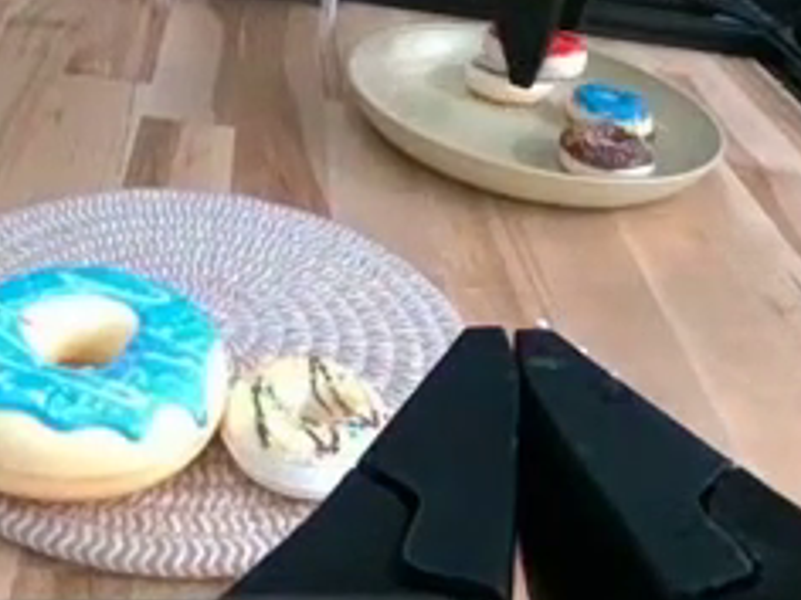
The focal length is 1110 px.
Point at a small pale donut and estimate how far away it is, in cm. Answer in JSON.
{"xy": [300, 415], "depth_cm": 31.4}
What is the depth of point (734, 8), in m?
0.836
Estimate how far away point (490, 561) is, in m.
0.062
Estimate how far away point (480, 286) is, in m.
0.446
